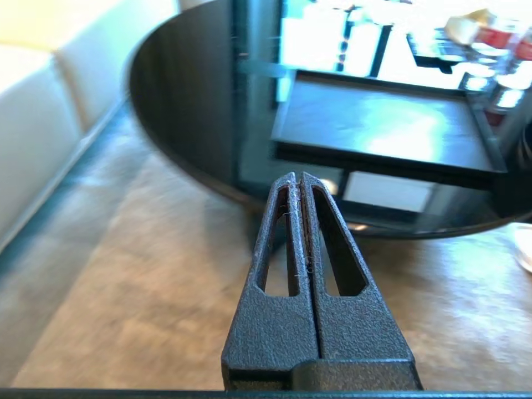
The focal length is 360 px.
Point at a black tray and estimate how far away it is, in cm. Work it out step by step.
Pixel: (358, 123)
Edges: (277, 113), (497, 143)
Apparent span = sqrt((497 - 277)^2 + (143 - 113)^2) = 222 px
Real span ≈ 37.7 cm
Distance = focal length * real span / apparent span = 360 * 37.7 / 222 = 61.1 cm
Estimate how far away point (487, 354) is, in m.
0.812
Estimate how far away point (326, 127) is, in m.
0.616
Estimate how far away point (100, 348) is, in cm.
77.5
